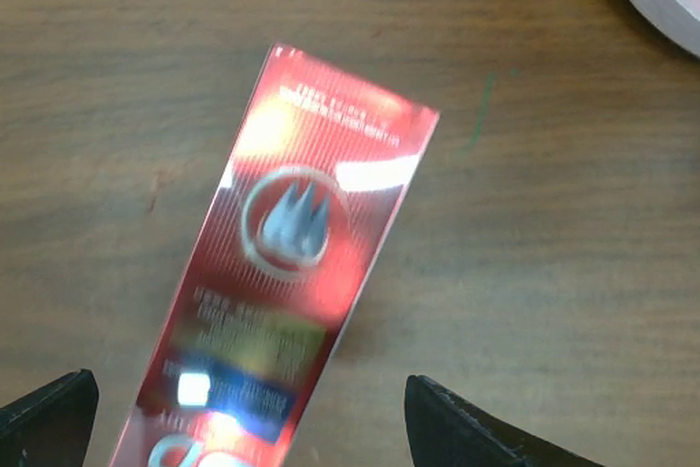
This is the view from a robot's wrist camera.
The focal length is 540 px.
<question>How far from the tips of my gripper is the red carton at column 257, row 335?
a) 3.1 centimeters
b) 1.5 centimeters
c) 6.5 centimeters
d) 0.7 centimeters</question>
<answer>a)</answer>
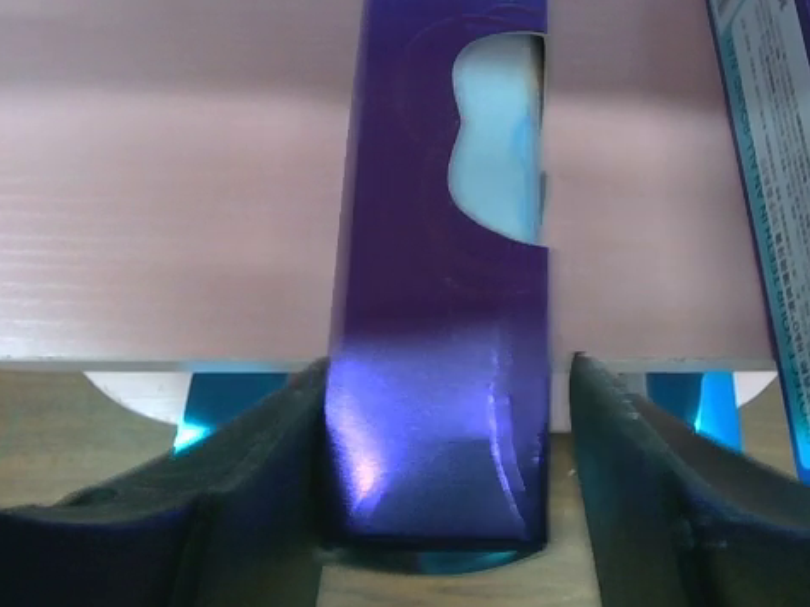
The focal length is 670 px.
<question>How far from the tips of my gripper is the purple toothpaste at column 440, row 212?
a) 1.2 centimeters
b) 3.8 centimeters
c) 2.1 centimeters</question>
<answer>b)</answer>
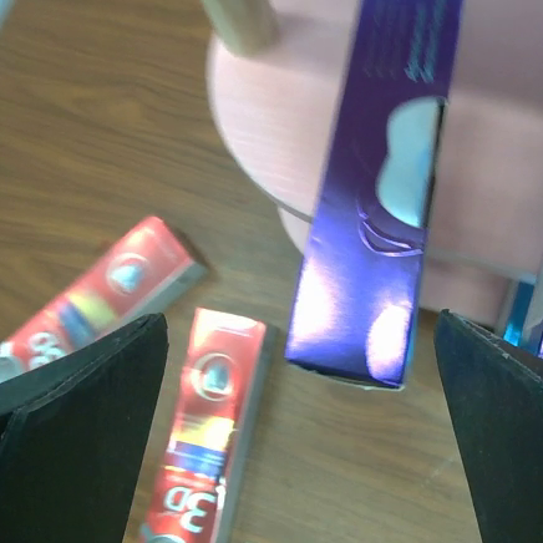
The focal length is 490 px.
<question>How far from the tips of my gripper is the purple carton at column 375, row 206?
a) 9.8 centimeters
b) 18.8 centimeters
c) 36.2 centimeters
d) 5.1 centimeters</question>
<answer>d)</answer>
